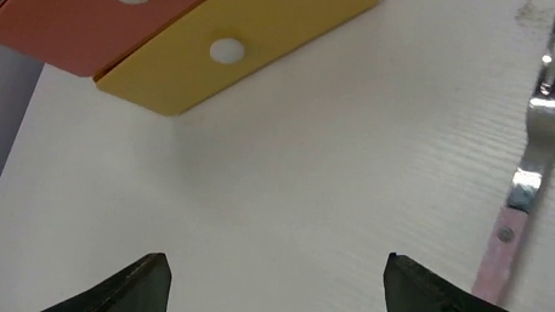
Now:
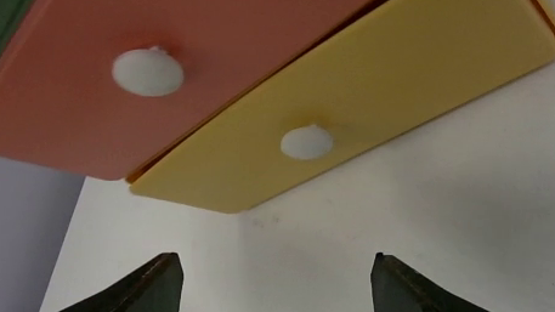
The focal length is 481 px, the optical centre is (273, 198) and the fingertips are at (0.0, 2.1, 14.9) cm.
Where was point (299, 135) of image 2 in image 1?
[222, 44]
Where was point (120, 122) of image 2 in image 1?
[102, 25]
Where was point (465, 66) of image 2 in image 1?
[323, 4]
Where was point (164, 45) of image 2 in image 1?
out of view
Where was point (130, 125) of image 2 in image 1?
[109, 28]
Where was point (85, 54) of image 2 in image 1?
out of view
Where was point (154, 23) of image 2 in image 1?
out of view
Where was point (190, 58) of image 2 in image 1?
out of view
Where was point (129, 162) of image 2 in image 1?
[99, 61]
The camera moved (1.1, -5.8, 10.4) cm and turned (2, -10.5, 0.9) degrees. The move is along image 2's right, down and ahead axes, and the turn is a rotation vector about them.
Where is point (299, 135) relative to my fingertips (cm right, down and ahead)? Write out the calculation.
Same point in image 1: (222, 44)
Lens distortion: small
With the camera's turn undone = (222, 44) rotated by (-2, 10.5, -0.9) degrees = (308, 63)
Disparity in y = 63 - 135 = -72 px
Pixels from centre = 63 - 198 = -135 px
Depth = (focal length * move down - pixels from centre * move ahead) / disparity = (481 * (-5.8) - (-135) * 10.4) / (-72) = (-2789.8 - (-1404)) / (-72) = -1385.8 / (-72) = 19.2 cm
Right of the camera = (x - centre x) * depth / focal length = (299 - 273) * 19.2 / 481 = 1.0 cm
Down from the camera = (y - centre y) * depth / focal length = (135 - 198) * 19.2 / 481 = -2.5 cm
Offset = (right, down, depth) - fingertips = (1.0, -2.5, 19.2) - (0.0, 2.1, 14.9) = (1.0, -4.6, 4.3) cm
Would closing now pinch that exact spot? no
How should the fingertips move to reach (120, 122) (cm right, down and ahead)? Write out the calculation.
Same point in image 1: (102, 25)
Lens distortion: small
With the camera's turn undone = (102, 25) rotated by (-2, 10.5, -0.9) degrees = (195, 53)
Disparity in x = 195 - 120 = 75 px
Pixels from centre = 195 - 273 = -78 px
Depth = (focal length * move right - pixels from centre * move ahead) / disparity = (481 * 1.1 - (-78) * 10.4) / 75 = (529.1 - (-811.2)) / 75 = 1340.3 / 75 = 17.9 cm
Right of the camera = (x - centre x) * depth / focal length = (120 - 273) * 17.9 / 481 = -5.7 cm
Down from the camera = (y - centre y) * depth / focal length = (122 - 198) * 17.9 / 481 = -2.8 cm
Offset = (right, down, depth) - fingertips = (-5.7, -2.8, 17.9) - (0.0, 2.1, 14.9) = (-5.7, -4.9, 3.0) cm
Would closing now pinch that exact spot? no
